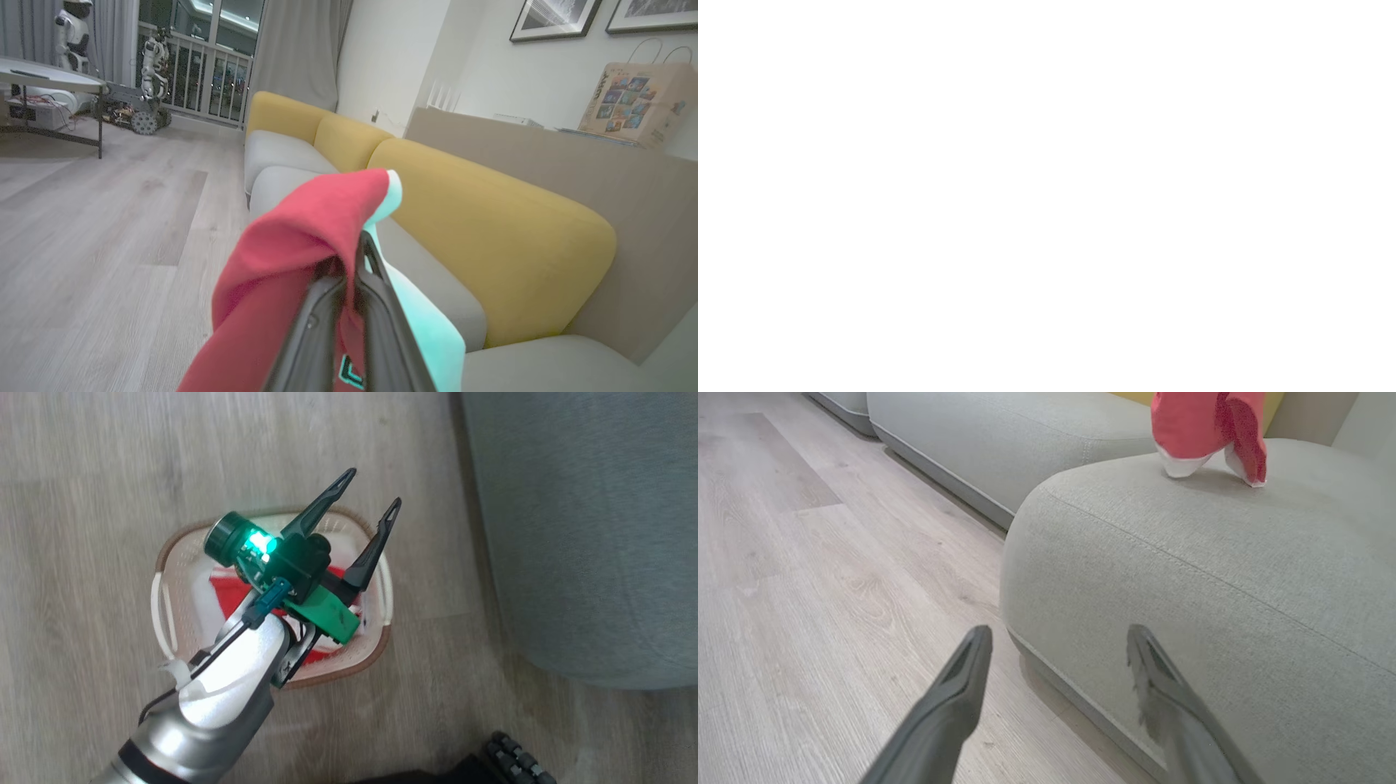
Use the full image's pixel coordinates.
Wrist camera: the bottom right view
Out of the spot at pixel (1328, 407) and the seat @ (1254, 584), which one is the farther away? spot at pixel (1328, 407)
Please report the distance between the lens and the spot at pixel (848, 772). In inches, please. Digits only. 18.2
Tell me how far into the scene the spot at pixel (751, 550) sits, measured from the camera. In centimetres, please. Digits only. 82.8
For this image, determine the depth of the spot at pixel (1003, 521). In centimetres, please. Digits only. 95.0
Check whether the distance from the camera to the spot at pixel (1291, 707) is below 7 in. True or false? false
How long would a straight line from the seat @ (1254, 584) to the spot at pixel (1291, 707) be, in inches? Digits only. 4.4
